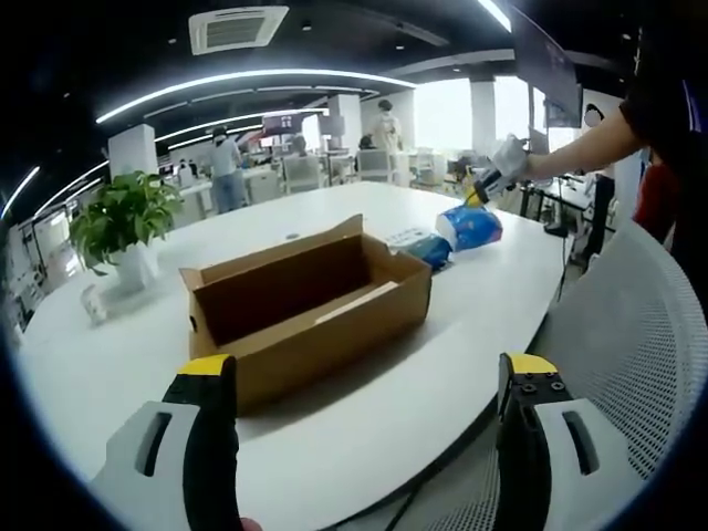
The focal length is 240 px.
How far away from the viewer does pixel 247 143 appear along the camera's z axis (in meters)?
5.26

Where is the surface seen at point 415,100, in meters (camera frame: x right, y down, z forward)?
(1.329, -4.040, 4.960)

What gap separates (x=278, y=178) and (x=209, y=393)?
3.35m

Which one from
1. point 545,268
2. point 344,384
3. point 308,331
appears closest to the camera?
point 308,331

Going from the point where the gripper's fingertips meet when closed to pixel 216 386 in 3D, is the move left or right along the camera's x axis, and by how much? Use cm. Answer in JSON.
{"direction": "left", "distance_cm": 5.7}

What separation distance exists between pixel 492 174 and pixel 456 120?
528.9 centimetres

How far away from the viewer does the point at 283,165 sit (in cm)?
280.8

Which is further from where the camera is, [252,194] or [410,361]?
[252,194]

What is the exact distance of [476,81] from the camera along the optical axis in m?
3.60

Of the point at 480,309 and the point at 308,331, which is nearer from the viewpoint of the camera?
the point at 308,331

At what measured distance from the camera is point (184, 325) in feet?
1.03

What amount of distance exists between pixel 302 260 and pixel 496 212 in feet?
2.41

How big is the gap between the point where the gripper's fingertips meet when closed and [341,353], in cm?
13.0

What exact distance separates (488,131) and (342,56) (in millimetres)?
3396

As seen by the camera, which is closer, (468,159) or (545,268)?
(545,268)

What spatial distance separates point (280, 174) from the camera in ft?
9.88

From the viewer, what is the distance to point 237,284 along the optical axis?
0.956 ft

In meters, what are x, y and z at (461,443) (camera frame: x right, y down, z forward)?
(0.097, 0.183, 0.162)

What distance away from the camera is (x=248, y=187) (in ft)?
9.23

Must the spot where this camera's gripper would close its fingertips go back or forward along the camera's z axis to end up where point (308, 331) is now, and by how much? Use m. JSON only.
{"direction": "forward", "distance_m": 0.078}

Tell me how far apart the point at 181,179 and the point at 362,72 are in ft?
15.38

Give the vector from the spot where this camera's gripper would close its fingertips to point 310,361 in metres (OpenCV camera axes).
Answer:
(-0.051, 0.055, 0.093)

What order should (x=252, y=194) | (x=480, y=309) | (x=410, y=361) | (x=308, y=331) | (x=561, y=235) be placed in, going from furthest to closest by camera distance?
(x=252, y=194), (x=561, y=235), (x=480, y=309), (x=410, y=361), (x=308, y=331)

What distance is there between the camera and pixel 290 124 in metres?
3.03

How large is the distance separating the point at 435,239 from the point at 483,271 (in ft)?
0.40

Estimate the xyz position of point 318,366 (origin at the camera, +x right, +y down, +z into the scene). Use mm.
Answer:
(-48, 116, 227)

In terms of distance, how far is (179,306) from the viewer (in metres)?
0.36
